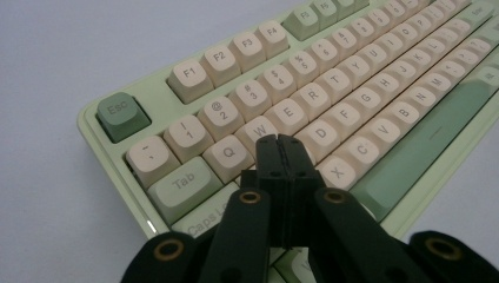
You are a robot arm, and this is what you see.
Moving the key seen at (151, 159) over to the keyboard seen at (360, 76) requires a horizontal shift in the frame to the right.
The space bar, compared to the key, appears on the right side in the image.
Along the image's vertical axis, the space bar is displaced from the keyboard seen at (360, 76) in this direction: down.
